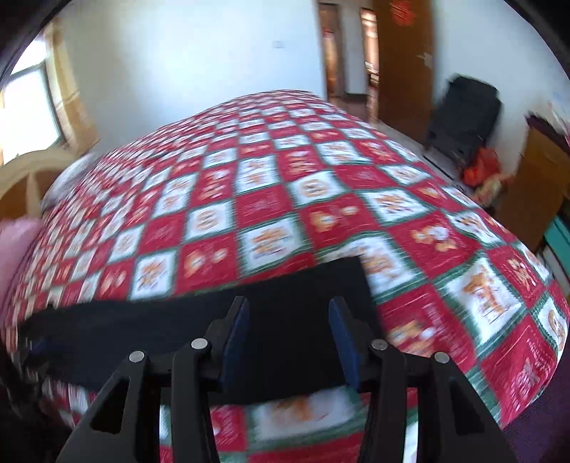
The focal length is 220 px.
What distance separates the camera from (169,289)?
27.5 cm

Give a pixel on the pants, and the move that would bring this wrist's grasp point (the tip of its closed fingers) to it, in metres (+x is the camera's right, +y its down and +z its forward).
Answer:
[178,331], offset (-0.127, 0.065, 0.089)

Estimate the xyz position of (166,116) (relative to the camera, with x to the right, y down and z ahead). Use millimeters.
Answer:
(-1296, -1384, 1793)

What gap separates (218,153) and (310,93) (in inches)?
34.98

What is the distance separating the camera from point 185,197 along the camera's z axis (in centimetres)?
43.5

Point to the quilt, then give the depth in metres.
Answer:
[285, 196], 0.375 metres

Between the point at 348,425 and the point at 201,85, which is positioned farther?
the point at 201,85

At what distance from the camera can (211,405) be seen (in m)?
0.150

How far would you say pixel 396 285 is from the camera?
19.1 centimetres

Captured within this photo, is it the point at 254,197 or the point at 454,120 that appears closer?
the point at 254,197

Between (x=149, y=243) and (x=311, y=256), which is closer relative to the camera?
(x=311, y=256)

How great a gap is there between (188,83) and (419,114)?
2405 millimetres

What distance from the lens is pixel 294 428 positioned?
0.121 meters

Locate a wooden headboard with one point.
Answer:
[32, 171]

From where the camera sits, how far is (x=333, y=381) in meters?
0.141

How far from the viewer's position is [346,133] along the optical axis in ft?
1.811

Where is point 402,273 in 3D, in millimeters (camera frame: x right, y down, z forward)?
(117, 29, 199)

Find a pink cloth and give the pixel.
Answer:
(14, 249)

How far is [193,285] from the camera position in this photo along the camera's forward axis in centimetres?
27.5

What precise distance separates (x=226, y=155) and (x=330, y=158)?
28.3cm

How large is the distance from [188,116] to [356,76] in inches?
123.54
